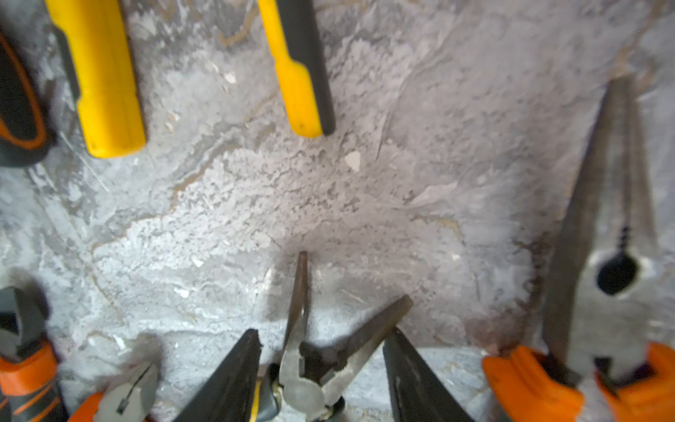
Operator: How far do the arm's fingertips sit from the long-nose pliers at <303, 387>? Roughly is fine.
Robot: 2 cm
